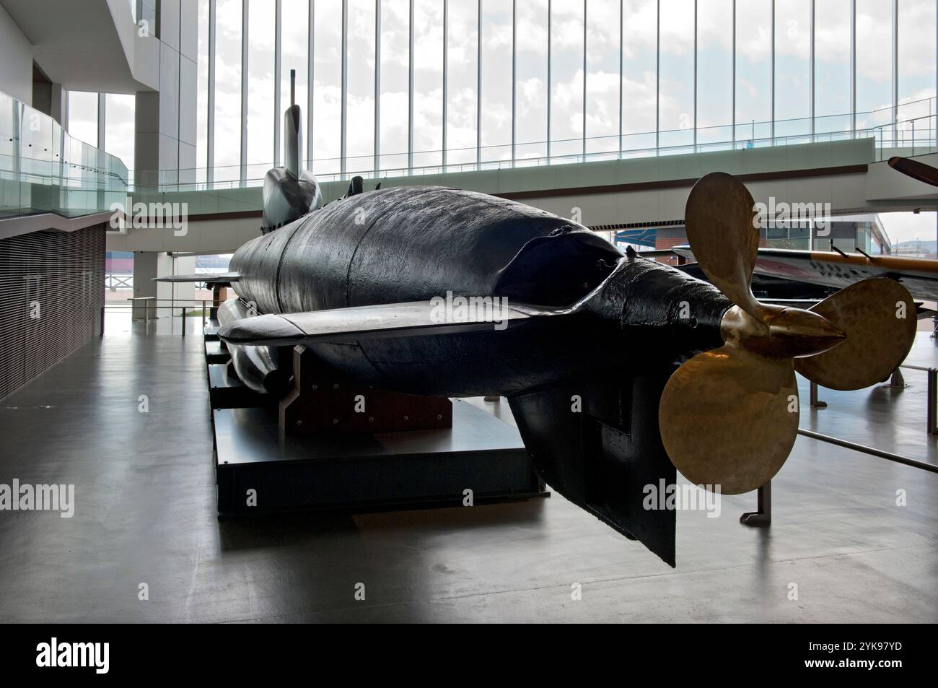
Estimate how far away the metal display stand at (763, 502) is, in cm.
551.6
